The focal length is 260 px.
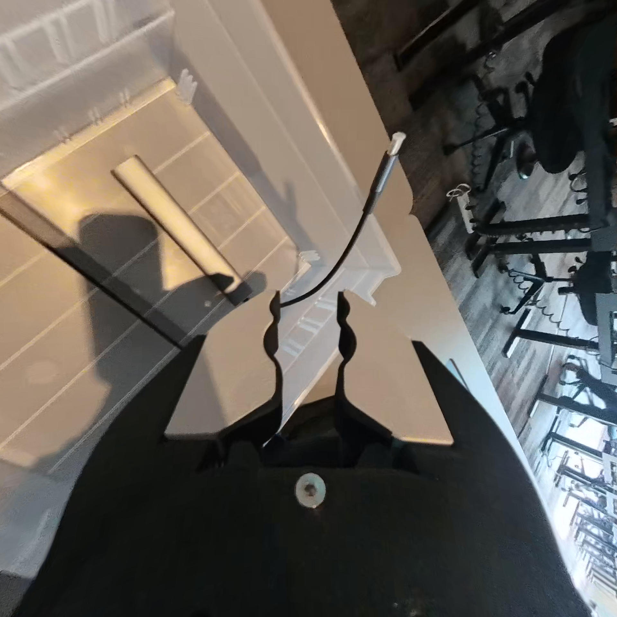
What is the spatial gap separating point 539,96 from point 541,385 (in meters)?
3.181

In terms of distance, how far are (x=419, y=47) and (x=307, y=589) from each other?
1.864 meters

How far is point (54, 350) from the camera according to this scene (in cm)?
17.7

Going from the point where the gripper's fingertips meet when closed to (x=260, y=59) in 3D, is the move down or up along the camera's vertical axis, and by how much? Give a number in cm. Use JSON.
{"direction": "up", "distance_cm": 12.4}

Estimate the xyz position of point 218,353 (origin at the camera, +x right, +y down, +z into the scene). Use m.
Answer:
(-0.030, 0.015, 0.086)

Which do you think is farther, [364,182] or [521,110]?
[521,110]

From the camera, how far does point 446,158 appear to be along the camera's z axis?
154.5 centimetres

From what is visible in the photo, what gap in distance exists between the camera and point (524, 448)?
307.5 cm

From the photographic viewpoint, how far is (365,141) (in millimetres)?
288

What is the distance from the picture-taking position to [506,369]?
2472mm

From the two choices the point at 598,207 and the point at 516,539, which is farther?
the point at 598,207

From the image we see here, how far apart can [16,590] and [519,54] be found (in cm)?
305.6

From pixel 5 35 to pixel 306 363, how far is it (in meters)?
0.202

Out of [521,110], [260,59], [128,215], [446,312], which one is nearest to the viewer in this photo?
[260,59]

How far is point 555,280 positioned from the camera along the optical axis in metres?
2.056

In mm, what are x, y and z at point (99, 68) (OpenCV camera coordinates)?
(-113, -130, 140)

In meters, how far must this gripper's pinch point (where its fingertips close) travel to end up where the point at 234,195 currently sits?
0.137

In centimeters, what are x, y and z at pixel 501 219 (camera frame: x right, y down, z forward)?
(150.0, -68.7, 200.9)

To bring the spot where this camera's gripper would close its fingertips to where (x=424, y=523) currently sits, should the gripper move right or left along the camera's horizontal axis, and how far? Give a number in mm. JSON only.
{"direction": "right", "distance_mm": 20}

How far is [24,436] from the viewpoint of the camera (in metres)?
0.176

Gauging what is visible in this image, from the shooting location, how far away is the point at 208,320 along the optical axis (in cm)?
23.0

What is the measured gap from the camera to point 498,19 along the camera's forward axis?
5.255ft

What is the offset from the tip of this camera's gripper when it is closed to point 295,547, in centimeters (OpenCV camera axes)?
(-0.3, 4.8, -10.2)

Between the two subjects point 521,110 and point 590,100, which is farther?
point 521,110

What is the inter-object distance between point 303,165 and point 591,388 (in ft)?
16.207

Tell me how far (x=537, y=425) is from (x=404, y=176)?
4255 mm

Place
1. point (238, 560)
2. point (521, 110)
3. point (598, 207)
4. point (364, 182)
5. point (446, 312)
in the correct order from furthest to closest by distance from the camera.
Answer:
1. point (521, 110)
2. point (598, 207)
3. point (446, 312)
4. point (364, 182)
5. point (238, 560)
